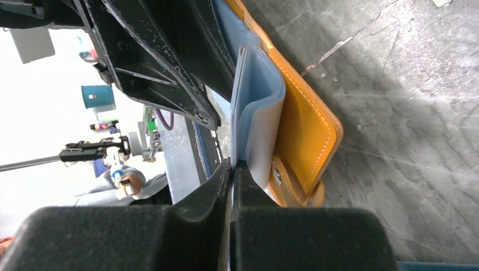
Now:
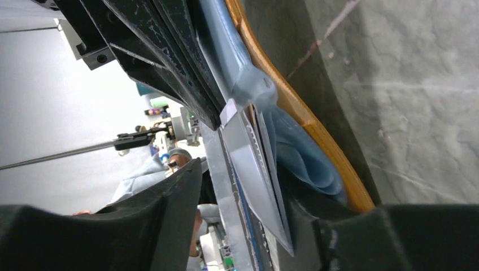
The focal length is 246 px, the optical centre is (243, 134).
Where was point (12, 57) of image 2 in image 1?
out of view
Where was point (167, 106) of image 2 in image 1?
[117, 121]
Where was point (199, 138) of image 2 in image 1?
[157, 154]
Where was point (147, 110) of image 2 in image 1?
[93, 125]
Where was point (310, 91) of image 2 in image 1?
hidden
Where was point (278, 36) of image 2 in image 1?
hidden
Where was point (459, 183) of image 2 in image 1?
[407, 151]
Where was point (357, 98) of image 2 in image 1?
[342, 104]
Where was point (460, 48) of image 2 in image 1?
[406, 75]
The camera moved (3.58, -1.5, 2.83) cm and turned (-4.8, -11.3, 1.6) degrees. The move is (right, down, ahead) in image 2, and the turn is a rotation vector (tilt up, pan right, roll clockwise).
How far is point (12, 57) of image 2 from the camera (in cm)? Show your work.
Match in image 1: out of view, so can't triangulate
Depth ≈ 249.0 cm
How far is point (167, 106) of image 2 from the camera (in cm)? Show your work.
Match in image 1: (117, 121)
Lens distortion: small
With the camera's turn undone = (117, 121) rotated by (4.8, 11.3, -1.6) degrees = (172, 105)
Disparity in x = 172 − 167 = 5 px, too small to triangulate
Depth ≈ 277.9 cm
